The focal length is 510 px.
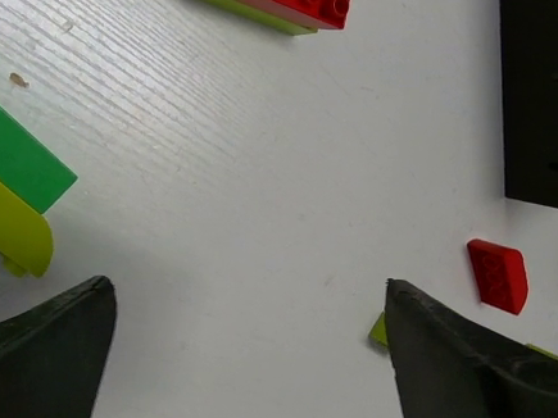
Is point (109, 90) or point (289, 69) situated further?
point (289, 69)

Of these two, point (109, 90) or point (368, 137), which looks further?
point (368, 137)

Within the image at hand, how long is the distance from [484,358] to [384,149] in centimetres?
24.0

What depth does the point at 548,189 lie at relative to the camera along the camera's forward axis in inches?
14.46

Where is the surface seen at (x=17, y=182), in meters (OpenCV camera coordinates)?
(-0.092, -0.009, 0.174)

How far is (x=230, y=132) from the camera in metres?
0.25

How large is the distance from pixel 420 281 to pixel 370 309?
49 millimetres

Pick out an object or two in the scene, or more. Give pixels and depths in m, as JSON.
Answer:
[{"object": "red curved brick", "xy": [499, 275], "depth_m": 0.379}]

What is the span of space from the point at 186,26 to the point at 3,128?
0.319 feet

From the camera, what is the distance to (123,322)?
0.791 feet

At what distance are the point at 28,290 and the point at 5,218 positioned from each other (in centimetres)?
5.2

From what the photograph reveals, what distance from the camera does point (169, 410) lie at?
0.27 m

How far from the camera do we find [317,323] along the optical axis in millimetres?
314

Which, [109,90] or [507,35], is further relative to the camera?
[507,35]

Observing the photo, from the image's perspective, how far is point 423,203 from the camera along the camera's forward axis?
34.8cm

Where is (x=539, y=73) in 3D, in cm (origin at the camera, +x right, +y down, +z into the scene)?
(17.3, -9.0, 34.2)

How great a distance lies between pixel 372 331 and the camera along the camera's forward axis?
34.4cm

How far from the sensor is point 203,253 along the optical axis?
0.26 meters
